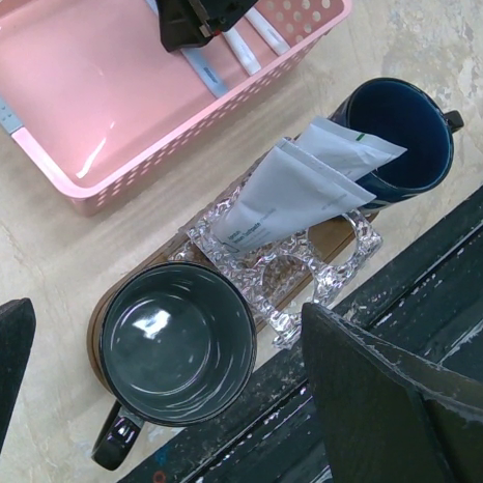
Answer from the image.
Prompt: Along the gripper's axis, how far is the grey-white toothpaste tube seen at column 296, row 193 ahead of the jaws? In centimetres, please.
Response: 7.6 centimetres.

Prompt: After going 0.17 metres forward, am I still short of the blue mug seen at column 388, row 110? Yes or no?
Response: Yes.

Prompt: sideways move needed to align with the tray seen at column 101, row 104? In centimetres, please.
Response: 7.0 centimetres left.

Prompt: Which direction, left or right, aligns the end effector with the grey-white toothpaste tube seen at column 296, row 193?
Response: Right.

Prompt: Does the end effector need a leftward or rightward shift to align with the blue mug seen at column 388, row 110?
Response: Right.

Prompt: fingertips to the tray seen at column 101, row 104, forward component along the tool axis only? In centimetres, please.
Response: 26.9 centimetres.

